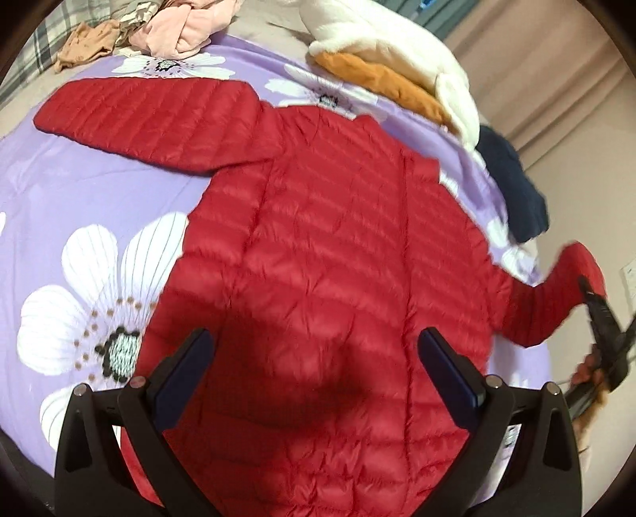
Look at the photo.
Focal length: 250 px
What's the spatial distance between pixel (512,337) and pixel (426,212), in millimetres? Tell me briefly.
A straight line from pixel (512,337) to pixel (426,212) would be 327 millimetres long.
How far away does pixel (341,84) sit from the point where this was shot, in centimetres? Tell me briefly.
The camera sees pixel (341,84) at a depth of 43.0 centimetres.
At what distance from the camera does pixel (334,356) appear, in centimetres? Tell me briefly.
The camera is separated from pixel (334,356) by 19.8 centimetres.
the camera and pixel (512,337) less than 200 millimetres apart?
No
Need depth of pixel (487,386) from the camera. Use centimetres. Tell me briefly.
Looking through the camera, pixel (487,386) is about 6.1 centimetres away.
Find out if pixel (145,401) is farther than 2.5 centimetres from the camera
Yes
